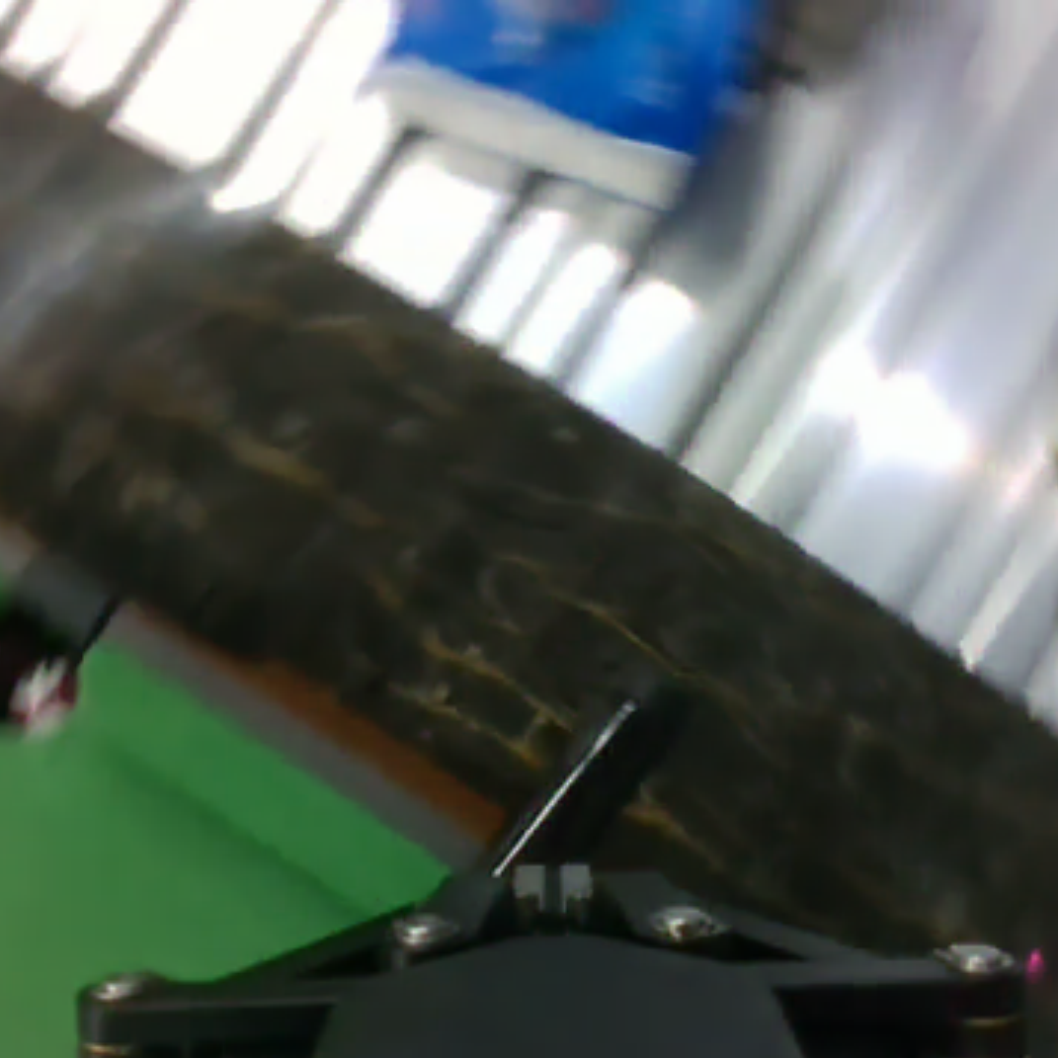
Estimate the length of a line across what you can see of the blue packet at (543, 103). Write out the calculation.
True size ≈ 10.1 cm
Edge pixels: (392, 103), (736, 103)
Size in the image = 736 - 392 = 344 px
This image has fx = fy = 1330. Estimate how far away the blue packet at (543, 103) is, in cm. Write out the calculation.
Distance from the camera = focal length × true size / size in the image = 1330 × 10.1 / 344 = 39.0 cm
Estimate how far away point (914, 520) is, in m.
0.398
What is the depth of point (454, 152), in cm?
40.8
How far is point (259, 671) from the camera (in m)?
0.386
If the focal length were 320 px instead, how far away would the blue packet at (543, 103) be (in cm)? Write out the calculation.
Distance from the camera = focal length × true size / size in the image = 320 × 10.1 / 344 = 9.4 cm
